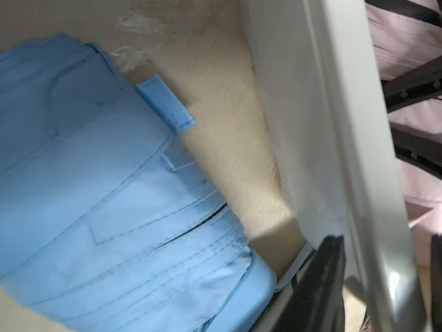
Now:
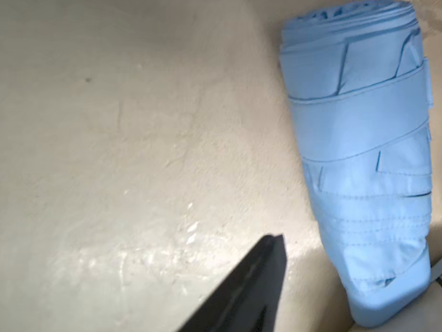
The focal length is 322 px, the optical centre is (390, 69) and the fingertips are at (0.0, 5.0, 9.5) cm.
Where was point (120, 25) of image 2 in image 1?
out of view
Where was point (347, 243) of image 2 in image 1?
[110, 331]
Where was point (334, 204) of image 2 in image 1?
[56, 308]
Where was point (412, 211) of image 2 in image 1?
[189, 249]
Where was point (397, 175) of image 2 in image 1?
[136, 230]
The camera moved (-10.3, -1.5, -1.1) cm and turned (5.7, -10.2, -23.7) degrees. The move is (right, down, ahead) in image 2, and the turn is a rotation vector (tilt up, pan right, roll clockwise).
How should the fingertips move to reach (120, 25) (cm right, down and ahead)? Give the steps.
In image 1: out of view, so can't triangulate
Depth: about 13.1 cm
Right of the camera = (x - centre x) * depth / focal length = (120 - 390) * 13.1 / 322 = -11.0 cm
Down from the camera = (y - centre y) * depth / focal length = (25 - 69) * 13.1 / 322 = -1.8 cm
Offset = (right, down, depth) - fingertips = (-11.0, -1.8, 13.1) - (0.0, 5.0, 9.5) = (-11.0, -6.8, 3.6) cm
Is that point where the fingertips would close? no
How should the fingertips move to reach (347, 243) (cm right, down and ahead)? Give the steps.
In image 1: (110, 331)
Lens distortion: small
With the camera's turn undone = (110, 331) rotated by (-5.7, 10.2, 23.7) degrees = (107, 226)
Disparity in x = 107 - 347 = -240 px
Pixels from centre = 107 - 390 = -283 px
Depth = (focal length * move right - pixels from centre * move ahead) / disparity = (322 * (-10.3) - (-283) * (-1.1)) / (-240) = (-3316.6 - 311.3) / (-240) = -3627.9 / (-240) = 15.1 cm
Right of the camera: about -2.0 cm
Down from the camera: about 7.7 cm
Offset = (right, down, depth) - fingertips = (-2.0, 7.7, 15.1) - (0.0, 5.0, 9.5) = (-2.0, 2.7, 5.6) cm
Is that point where the fingertips would close? no
